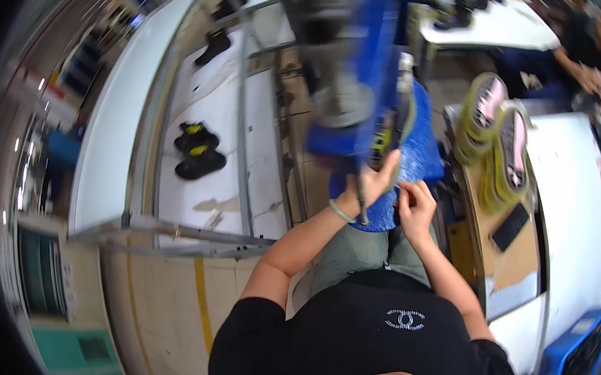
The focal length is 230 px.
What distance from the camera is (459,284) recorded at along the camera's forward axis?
319 millimetres

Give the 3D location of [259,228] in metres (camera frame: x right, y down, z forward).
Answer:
(-0.201, 0.204, 1.087)

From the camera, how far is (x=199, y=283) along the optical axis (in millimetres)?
1491

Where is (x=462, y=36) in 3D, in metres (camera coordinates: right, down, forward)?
(0.697, -0.661, 0.625)

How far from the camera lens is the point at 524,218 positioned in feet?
1.323

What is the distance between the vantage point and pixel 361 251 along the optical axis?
0.545 m

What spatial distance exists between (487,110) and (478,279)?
0.484 meters

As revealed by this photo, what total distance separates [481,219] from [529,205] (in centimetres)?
19.8

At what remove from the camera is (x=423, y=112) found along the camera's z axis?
1.558ft

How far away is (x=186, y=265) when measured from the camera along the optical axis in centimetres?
145.9

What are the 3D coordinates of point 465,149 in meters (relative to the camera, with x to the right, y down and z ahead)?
(0.438, -0.096, 0.480)

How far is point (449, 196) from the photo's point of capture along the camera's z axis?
1037 mm

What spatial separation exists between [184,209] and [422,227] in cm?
77.0

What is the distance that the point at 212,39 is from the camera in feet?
3.049

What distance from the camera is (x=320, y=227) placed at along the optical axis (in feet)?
1.304
